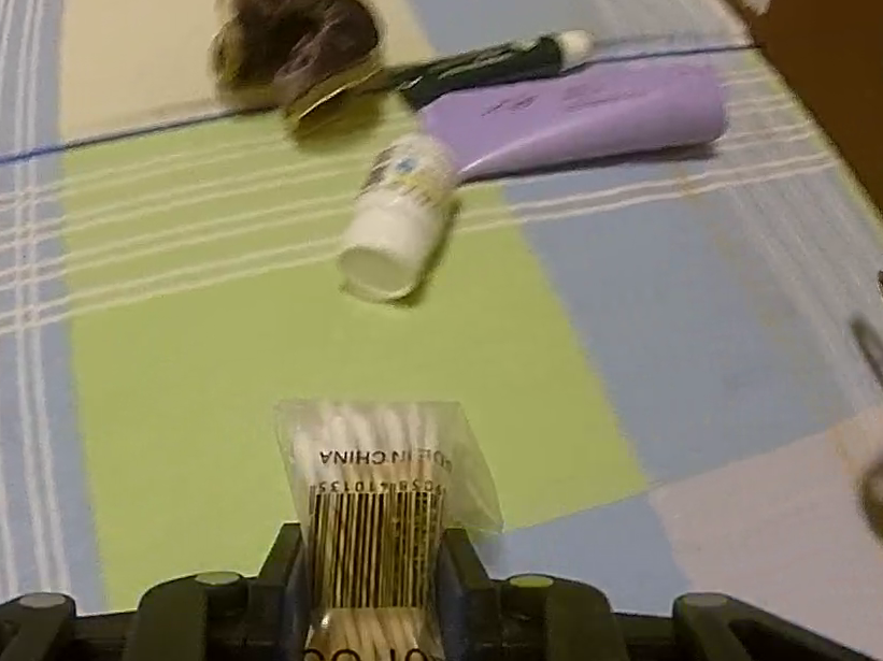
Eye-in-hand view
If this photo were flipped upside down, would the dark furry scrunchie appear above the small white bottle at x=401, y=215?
no

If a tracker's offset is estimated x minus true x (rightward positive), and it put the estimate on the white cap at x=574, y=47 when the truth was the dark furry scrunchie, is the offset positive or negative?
positive

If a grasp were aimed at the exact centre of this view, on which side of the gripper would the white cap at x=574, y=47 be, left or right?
right

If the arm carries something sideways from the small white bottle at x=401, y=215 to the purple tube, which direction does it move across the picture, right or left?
right

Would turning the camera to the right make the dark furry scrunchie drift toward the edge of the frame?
yes

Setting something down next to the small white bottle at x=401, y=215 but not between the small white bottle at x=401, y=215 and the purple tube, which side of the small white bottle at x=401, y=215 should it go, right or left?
left

